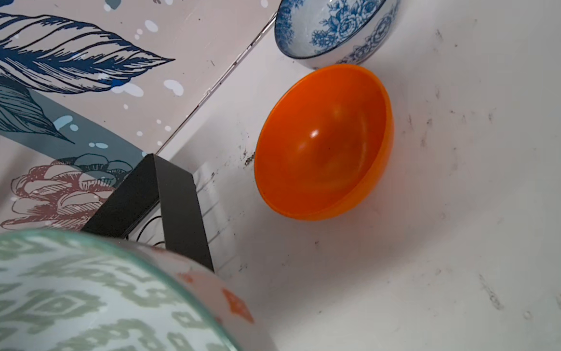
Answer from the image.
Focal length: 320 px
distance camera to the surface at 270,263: 0.30 m
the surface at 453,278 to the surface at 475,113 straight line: 0.11 m
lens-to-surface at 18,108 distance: 0.45 m
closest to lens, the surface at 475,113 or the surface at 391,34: the surface at 475,113
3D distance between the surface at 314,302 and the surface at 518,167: 0.17 m
